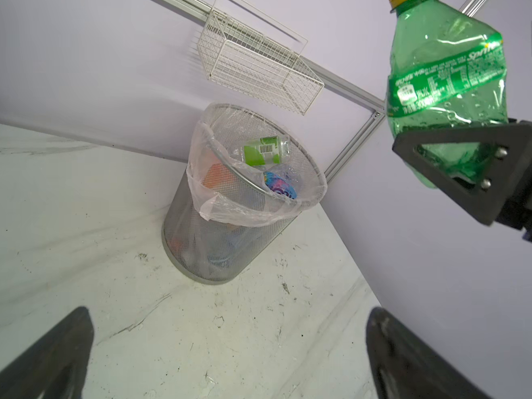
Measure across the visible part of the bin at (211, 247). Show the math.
Physical size ≈ 21.0 cm
Edge pixels: (190, 151), (270, 241)
Size in pixels = √((270 - 190)² + (241 - 151)²) = 120 px
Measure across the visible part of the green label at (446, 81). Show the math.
Physical size ≈ 2.7 cm
Edge pixels: (438, 61), (452, 95)
Size in pixels = √((452 - 438)² + (95 - 61)²) = 37 px
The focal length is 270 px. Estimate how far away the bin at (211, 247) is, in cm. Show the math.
Depth = focal length · physical size / size in pixels = 270 · 21.0 / 120 = 47.2 cm
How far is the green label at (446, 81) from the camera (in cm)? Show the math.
Depth = focal length · physical size / size in pixels = 270 · 2.7 / 37 = 19.7 cm
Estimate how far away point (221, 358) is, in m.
0.487
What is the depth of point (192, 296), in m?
0.544
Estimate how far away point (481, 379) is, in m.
0.662
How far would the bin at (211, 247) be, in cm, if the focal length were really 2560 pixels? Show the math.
Depth = focal length · physical size / size in pixels = 2560 · 21.0 / 120 = 448.0 cm
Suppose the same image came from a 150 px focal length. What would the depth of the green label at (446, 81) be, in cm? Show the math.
Depth = focal length · physical size / size in pixels = 150 · 2.7 / 37 = 10.9 cm
